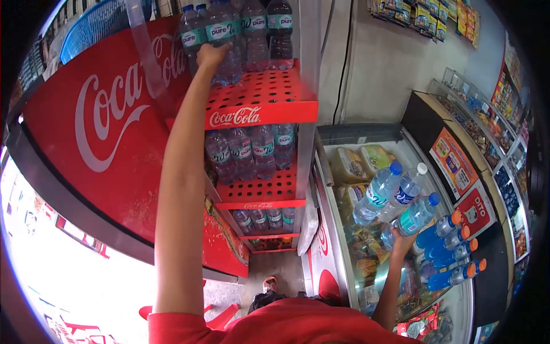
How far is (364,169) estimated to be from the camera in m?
0.802

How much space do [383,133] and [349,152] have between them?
0.874ft

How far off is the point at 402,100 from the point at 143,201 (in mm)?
1190

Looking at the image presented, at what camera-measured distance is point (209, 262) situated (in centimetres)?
58.0

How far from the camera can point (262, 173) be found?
737mm

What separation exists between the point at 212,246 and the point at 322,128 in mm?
795

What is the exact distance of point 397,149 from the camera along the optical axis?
893 millimetres

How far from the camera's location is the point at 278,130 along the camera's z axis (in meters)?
0.601

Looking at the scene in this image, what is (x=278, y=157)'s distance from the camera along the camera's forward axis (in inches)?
28.17

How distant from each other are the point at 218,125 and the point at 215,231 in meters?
0.494

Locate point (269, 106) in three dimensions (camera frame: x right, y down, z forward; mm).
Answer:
(-7, -139, 363)

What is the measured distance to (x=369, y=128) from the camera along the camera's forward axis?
86.7 centimetres

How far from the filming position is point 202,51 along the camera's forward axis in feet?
0.959

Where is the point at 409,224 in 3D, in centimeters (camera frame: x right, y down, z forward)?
(35.1, 13.9, 33.7)

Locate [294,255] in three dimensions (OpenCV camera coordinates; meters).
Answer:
(0.167, 0.657, 1.253)

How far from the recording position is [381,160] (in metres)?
0.828

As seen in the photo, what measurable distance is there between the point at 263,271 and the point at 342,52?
4.790 ft

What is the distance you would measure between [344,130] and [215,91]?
717 mm
